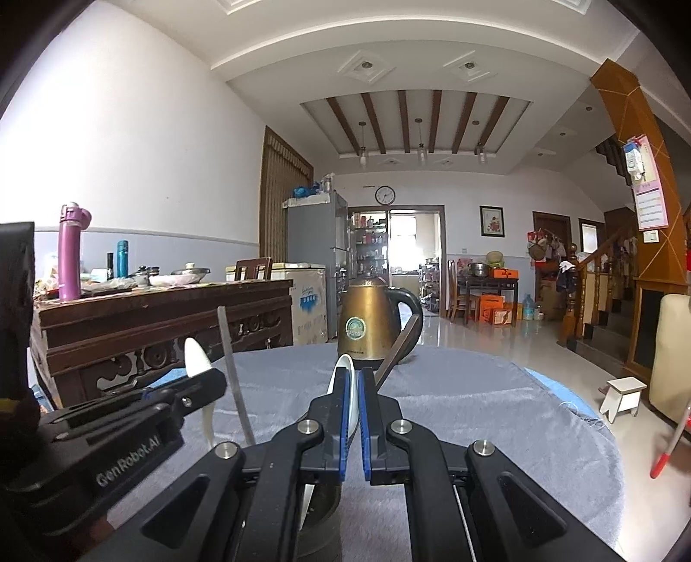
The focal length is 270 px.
How far does pixel 512,137 sit from pixel 336,108? Report lengths in metres. A rough figure will do.
Answer:
~2.4 m
Is pixel 442,282 further away from the camera than pixel 521,456?
Answer:
Yes
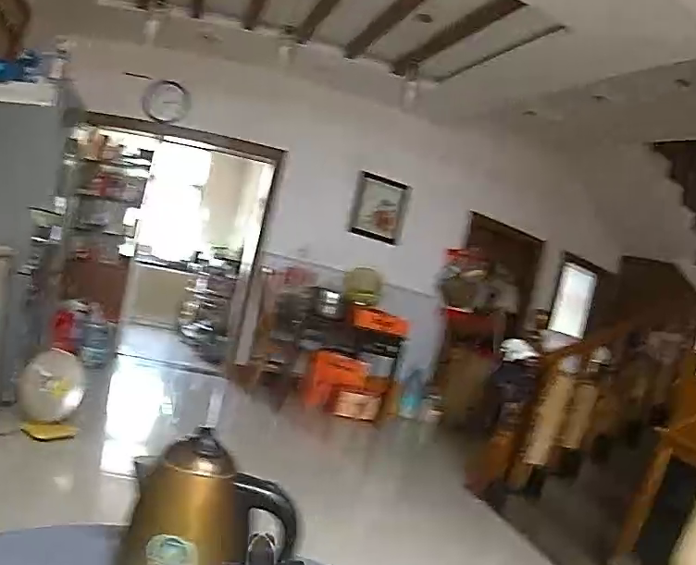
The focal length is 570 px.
How far does pixel 224,0 sit from pixel 43,479? Report lengths in metres. A rough figure will do.
Answer:
~3.2 m
Is pixel 379,500 further away from the camera than pixel 682,162?
Answer:
No
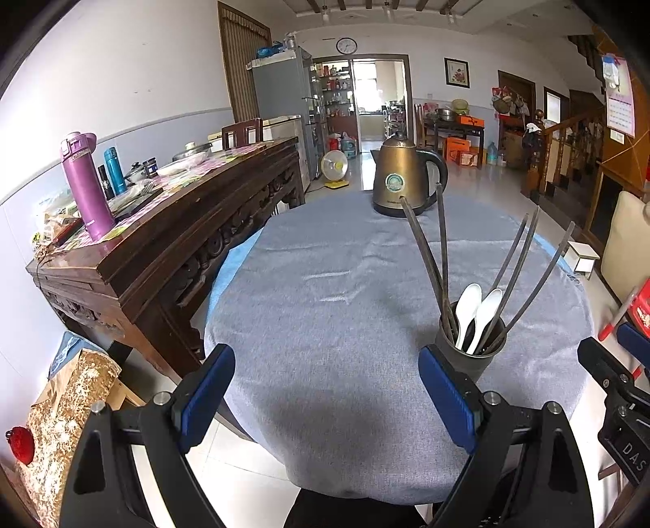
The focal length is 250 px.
How far does pixel 479,205 sit from pixel 215,286? Report lengths in metres. A rough figure will do.
Answer:
~0.8 m
Is pixel 479,205 further away from the camera than pixel 410,210?
Answer:
Yes
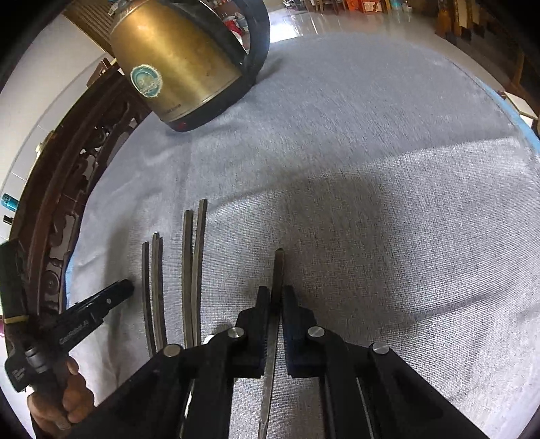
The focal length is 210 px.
How far does pixel 243,68 sit from pixel 414,136? Report lengths in metres. A rough figure will do.
Answer:
~0.2 m
Is pixel 243,68 further away from the camera than pixel 356,88?
Answer:
Yes
